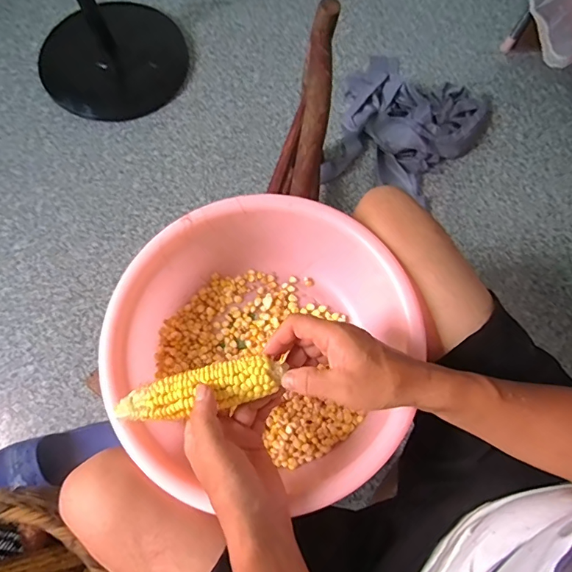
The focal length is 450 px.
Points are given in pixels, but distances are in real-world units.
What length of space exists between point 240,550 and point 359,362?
172mm

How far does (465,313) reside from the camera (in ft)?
1.525

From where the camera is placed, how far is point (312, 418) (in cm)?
50.3

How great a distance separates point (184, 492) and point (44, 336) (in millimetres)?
651

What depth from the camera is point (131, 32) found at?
3.555 ft

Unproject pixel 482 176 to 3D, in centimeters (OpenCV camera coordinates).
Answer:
(46.5, -25.8, 105.8)

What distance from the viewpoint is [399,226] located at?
484mm

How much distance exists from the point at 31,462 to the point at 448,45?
133.2 cm

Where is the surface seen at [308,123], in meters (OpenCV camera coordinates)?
(0.032, -0.234, 0.643)

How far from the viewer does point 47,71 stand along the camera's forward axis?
43.03 inches

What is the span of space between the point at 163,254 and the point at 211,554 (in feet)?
0.967

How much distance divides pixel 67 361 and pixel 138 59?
734 mm

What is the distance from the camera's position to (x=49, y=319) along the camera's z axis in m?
0.926

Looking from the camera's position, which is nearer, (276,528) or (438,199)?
(276,528)

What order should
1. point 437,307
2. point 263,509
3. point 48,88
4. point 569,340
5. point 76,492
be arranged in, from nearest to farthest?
point 263,509 < point 76,492 < point 437,307 < point 569,340 < point 48,88

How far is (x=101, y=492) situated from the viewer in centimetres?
40.4

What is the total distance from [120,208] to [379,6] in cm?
87.0

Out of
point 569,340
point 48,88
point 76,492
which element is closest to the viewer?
point 76,492

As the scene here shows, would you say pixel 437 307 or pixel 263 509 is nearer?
pixel 263 509

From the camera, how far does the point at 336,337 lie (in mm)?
386

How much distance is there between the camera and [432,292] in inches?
18.50

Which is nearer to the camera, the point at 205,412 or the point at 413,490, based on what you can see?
the point at 205,412

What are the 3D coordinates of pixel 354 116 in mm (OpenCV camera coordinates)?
(163, -407, 1075)
